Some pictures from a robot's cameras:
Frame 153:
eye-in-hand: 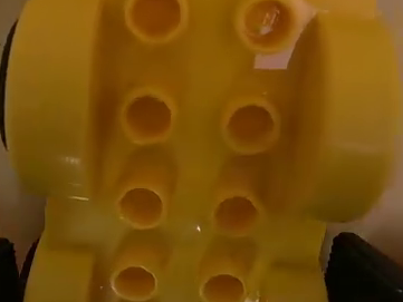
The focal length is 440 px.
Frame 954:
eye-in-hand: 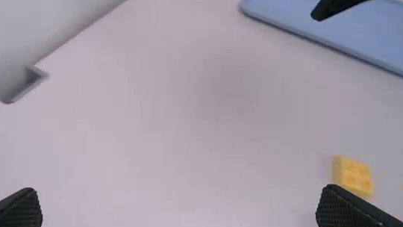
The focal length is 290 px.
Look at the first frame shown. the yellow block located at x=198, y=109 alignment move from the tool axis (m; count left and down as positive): -0.004, -0.041
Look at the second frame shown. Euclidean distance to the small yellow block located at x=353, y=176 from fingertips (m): 0.300
